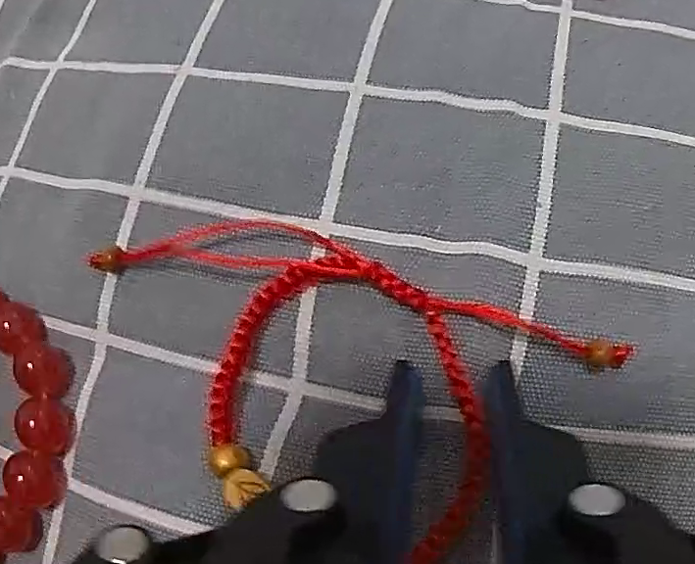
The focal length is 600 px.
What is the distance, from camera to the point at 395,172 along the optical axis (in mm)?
136

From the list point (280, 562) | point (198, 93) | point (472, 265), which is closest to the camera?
point (280, 562)

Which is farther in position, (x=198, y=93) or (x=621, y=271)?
(x=198, y=93)

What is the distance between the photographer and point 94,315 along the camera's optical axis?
0.449ft

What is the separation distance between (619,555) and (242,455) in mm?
76

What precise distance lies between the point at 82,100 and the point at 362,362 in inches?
4.34

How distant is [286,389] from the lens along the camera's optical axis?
0.411 feet

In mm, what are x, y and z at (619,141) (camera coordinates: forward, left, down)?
(131, -64, -33)

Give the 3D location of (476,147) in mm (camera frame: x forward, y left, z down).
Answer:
(135, -30, -31)

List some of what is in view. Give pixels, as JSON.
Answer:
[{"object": "gold charm", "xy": [242, 487]}]

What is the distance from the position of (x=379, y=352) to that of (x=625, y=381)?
5.2 centimetres

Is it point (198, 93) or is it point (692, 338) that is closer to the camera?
point (692, 338)

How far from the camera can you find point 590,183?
12.9cm

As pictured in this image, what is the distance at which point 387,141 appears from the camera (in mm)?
139

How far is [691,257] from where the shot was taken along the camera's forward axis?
0.120m

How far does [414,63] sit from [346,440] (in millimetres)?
95

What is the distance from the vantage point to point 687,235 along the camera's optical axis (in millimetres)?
122

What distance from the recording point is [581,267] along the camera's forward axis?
0.124 meters
